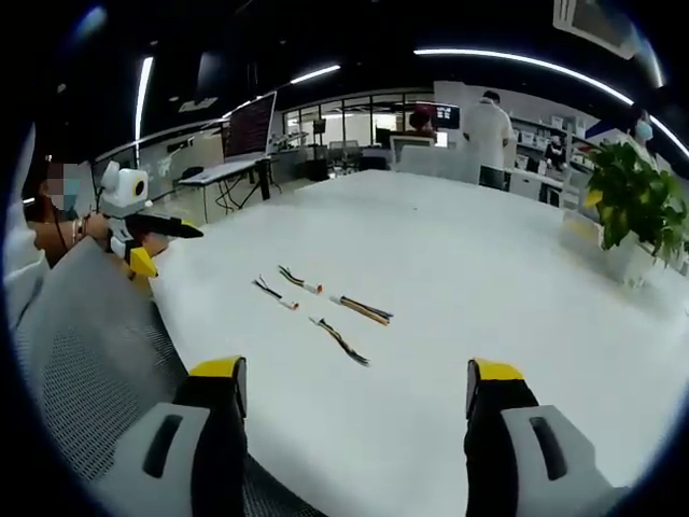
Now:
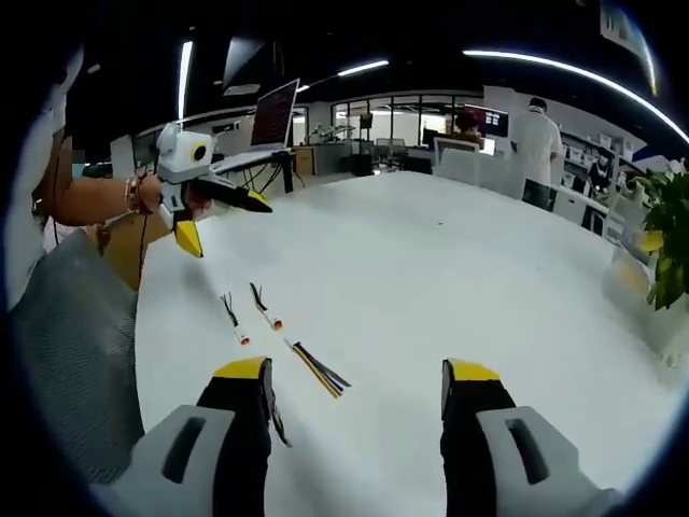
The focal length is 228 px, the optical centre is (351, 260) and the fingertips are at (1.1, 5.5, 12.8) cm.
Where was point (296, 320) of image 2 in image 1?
[331, 284]
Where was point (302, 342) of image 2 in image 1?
[344, 297]
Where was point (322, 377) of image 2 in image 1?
[370, 314]
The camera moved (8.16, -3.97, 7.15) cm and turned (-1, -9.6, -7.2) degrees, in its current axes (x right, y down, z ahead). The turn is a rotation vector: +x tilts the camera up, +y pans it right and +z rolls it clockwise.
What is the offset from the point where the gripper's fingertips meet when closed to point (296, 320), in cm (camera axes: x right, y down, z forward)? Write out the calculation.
Same point in image 1: (331, 284)
Lens distortion: small
With the camera's turn undone = (331, 284) rotated by (1, 9.6, 7.2) degrees = (367, 280)
Disparity in x = 367 - 296 = 71 px
Pixels from centre = 367 - 351 = 16 px
Depth = (focal length * move right - pixels from centre * move ahead) / disparity = (228 * 8.16 - 16 * 7.15) / 71 = (1860.48 - 114.4) / 71 = 1746.08 / 71 = 24.6 cm
Right of the camera ~ -6.2 cm
Down from the camera ~ 6.8 cm
Offset = (right, down, depth) - fingertips = (-6.2, 6.8, 24.6) - (1.1, 5.5, 12.8) = (-7.3, 1.3, 11.8) cm
Between the fingers? no
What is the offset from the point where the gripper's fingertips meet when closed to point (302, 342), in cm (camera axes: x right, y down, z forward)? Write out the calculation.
Same point in image 1: (344, 297)
Lens distortion: small
With the camera's turn undone = (344, 297) rotated by (1, 9.6, 7.2) degrees = (378, 294)
Disparity in x = 378 - 302 = 76 px
Pixels from centre = 378 - 351 = 27 px
Depth = (focal length * move right - pixels from centre * move ahead) / disparity = (228 * 8.16 - 27 * 7.15) / 76 = (1860.48 - 193.05) / 76 = 1667.43 / 76 = 21.9 cm
Right of the camera ~ -5.1 cm
Down from the camera ~ 8.4 cm
Offset = (right, down, depth) - fingertips = (-5.1, 8.4, 21.9) - (1.1, 5.5, 12.8) = (-6.2, 2.9, 9.1) cm
Between the fingers? no
